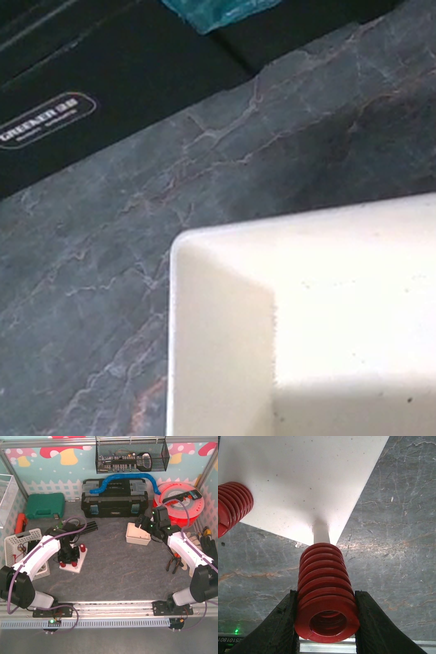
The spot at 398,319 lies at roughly 25.2 cm from the camera.
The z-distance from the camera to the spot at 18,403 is 34.7 cm.
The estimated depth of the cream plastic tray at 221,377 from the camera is 23.9 cm.
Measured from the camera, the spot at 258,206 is 30.2 cm away.
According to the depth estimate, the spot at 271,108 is 31.2 cm from the camera.
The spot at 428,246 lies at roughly 21.9 cm from the camera.
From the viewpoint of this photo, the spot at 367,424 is 24.7 cm away.
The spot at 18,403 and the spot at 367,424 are 19.8 cm apart.
